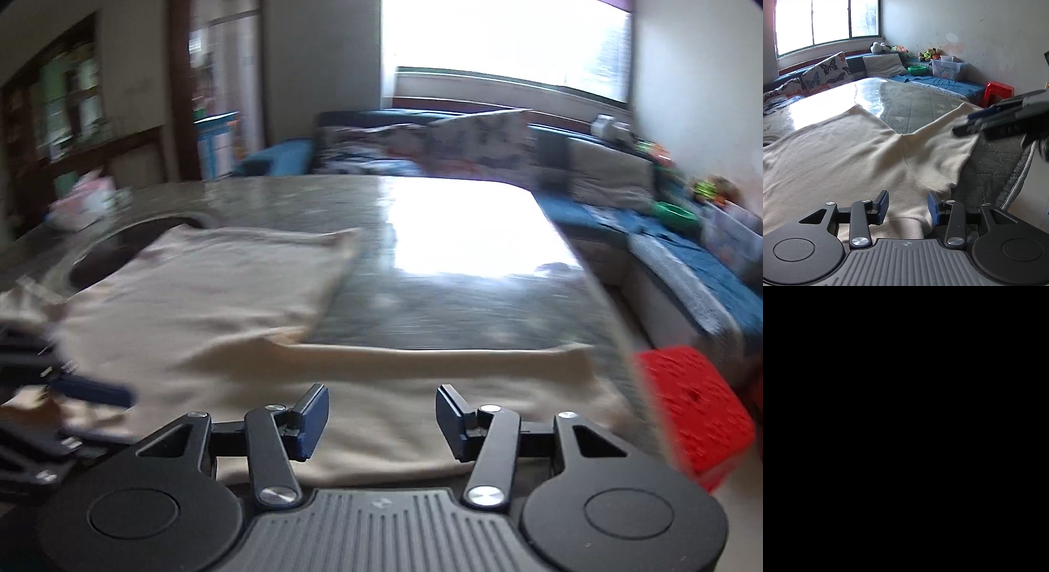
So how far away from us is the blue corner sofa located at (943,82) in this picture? Around 177.4 centimeters.
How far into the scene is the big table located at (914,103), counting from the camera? 41.8 centimeters or so.
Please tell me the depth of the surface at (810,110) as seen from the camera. The depth is 42.3 centimeters.
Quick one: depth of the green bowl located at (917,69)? Somewhere near 203.8 centimeters.
